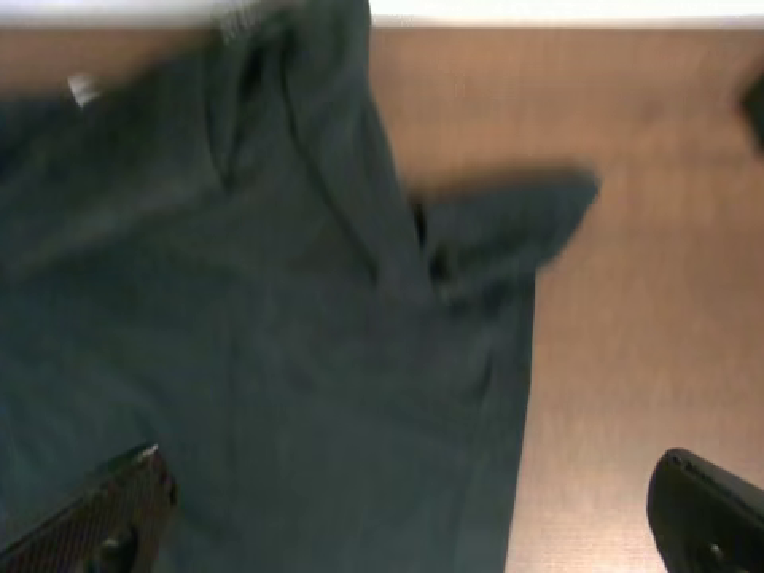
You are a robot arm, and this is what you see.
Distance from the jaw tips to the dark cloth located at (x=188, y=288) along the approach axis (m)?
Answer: 0.241
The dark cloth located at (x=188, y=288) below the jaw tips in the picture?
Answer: no
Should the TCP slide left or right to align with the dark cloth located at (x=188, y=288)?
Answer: left
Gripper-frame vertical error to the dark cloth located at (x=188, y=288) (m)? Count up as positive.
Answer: -0.075
